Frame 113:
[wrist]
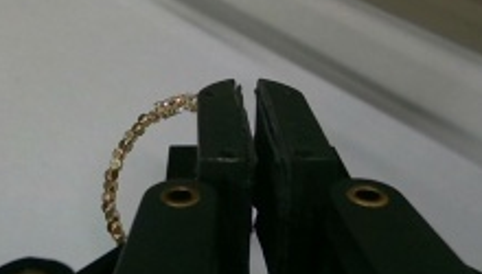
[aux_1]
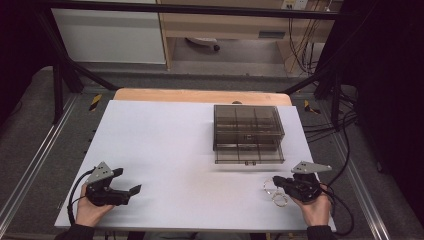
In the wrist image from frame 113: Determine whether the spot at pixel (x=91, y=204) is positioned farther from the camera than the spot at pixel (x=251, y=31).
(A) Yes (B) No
B
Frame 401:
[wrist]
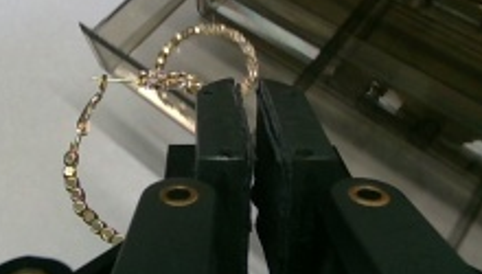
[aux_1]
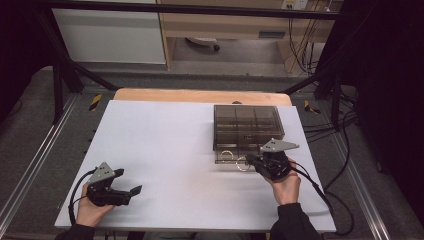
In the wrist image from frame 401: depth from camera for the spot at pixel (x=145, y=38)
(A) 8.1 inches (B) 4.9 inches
A
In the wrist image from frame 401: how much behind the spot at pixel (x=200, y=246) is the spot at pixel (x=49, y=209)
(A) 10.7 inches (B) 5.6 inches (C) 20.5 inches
B
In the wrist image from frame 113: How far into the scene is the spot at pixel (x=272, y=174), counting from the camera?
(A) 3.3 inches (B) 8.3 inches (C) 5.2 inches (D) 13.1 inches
A
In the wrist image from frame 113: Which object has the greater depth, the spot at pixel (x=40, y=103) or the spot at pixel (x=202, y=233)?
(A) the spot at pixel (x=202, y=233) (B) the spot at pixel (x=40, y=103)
B
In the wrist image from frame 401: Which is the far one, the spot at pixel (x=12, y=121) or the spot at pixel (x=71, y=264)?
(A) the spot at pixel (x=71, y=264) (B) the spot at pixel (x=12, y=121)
B
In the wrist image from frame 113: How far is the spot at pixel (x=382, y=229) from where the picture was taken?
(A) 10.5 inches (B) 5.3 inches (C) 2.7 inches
C
